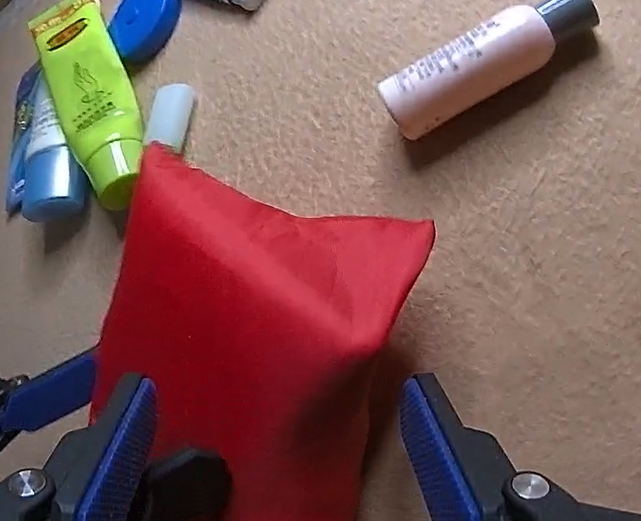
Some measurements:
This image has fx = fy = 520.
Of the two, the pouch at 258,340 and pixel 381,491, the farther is pixel 381,491.
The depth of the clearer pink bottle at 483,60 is thirteen centimetres.
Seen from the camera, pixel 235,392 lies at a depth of twelve centimetres.
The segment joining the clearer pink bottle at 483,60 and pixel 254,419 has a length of eleven centimetres.
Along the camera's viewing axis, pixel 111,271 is twenty-three centimetres out.
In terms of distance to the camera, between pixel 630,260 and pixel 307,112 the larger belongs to pixel 307,112.
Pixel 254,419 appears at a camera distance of twelve centimetres.
